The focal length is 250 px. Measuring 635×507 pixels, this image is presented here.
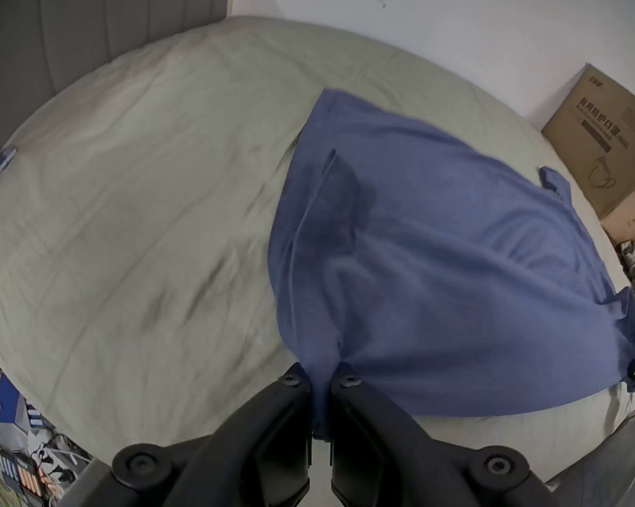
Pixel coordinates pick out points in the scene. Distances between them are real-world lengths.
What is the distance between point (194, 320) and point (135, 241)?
7.3 centimetres

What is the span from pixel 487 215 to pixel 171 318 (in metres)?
0.29

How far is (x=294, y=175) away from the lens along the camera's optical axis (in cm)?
19.3

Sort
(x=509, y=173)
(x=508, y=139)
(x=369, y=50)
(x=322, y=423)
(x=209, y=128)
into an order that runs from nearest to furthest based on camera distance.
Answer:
(x=322, y=423) < (x=209, y=128) < (x=509, y=173) < (x=508, y=139) < (x=369, y=50)

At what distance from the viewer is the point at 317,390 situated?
3.59 inches

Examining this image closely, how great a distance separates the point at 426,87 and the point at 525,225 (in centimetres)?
40.2

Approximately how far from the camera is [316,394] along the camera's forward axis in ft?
0.29

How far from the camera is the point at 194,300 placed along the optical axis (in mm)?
131

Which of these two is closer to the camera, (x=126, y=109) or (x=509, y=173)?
(x=126, y=109)

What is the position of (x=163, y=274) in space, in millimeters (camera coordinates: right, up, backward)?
(-95, -12, -134)

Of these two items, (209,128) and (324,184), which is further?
(209,128)

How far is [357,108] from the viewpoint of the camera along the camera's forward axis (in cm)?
26.4

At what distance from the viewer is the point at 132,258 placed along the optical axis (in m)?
0.13

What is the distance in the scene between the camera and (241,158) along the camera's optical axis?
0.648ft

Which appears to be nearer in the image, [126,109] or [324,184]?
[324,184]

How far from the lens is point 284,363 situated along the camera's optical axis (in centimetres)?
12.5

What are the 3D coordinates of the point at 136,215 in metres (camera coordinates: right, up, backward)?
(-0.133, 0.028, -0.150)

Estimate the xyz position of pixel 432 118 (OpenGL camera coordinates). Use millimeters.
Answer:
(185, 220, -337)

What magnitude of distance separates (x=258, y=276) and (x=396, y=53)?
2.866ft

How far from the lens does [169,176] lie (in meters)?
0.17

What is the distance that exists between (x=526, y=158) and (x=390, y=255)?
538mm

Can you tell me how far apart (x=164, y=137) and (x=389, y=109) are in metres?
0.30

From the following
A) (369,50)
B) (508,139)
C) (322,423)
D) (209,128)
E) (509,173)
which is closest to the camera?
(322,423)
